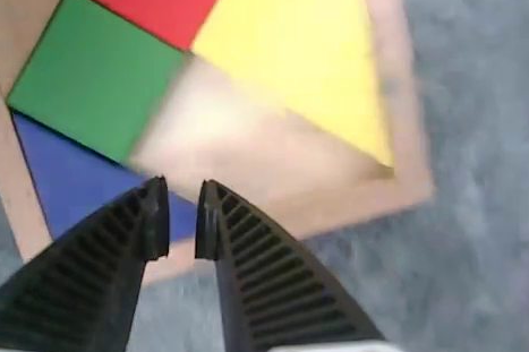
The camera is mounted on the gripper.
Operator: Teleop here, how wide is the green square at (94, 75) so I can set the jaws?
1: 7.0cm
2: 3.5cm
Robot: 2: 3.5cm
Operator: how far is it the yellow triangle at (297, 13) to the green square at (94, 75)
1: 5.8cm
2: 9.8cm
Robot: 1: 5.8cm
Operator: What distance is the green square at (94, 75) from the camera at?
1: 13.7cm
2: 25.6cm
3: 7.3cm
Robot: 1: 13.7cm
